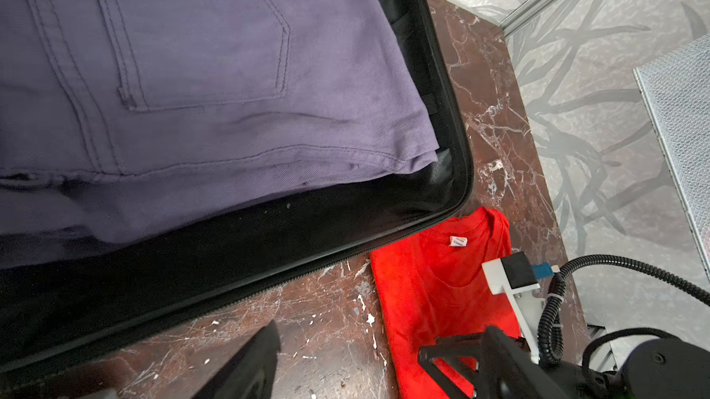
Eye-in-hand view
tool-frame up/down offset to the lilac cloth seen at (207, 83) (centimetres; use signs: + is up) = +6
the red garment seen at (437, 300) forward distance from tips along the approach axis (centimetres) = 18
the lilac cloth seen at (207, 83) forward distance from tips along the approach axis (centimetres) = 16
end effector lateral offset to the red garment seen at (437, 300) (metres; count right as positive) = +0.07
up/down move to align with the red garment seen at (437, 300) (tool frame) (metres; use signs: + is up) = -0.18
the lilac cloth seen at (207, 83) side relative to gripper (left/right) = left
